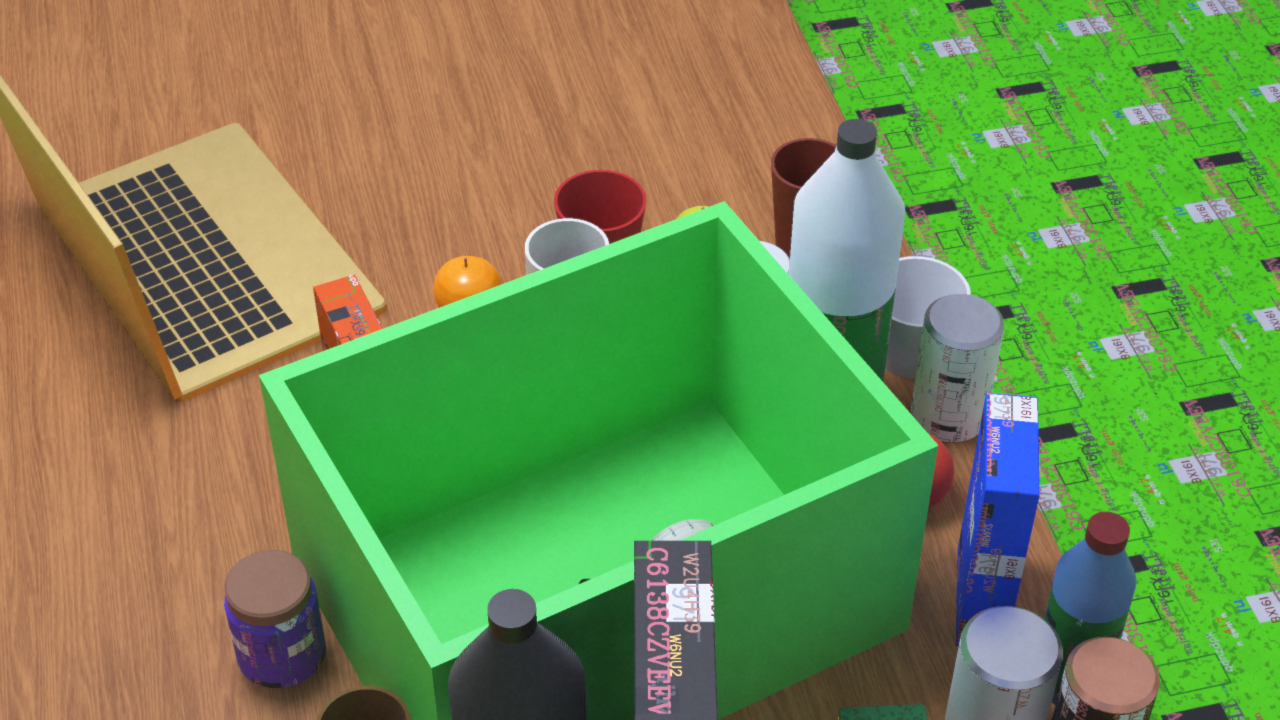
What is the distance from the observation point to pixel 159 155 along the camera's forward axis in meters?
2.015

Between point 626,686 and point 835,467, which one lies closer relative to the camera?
point 626,686

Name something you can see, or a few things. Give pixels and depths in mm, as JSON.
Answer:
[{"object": "jar", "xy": [274, 619], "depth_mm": 1532}, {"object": "box", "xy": [998, 507], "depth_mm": 1500}]

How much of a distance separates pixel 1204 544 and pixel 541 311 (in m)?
1.261

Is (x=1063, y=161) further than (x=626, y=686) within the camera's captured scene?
Yes

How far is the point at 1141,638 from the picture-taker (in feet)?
8.093

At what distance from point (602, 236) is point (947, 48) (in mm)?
1602

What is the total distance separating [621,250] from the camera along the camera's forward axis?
161.9 centimetres

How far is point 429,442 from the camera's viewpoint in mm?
1648

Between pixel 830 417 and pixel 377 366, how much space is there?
0.349 meters

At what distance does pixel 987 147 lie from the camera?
3.095 metres

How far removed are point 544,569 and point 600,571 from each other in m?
0.046

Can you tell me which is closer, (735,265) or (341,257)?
(735,265)

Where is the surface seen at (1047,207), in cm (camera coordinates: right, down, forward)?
(59.3, -22.2, 300.2)

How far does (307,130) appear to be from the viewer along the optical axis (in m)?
2.061

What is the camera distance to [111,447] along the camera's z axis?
1767mm

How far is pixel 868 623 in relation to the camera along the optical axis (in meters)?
1.597

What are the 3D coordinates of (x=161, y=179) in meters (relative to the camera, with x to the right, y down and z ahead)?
(-0.462, -0.174, 1.991)
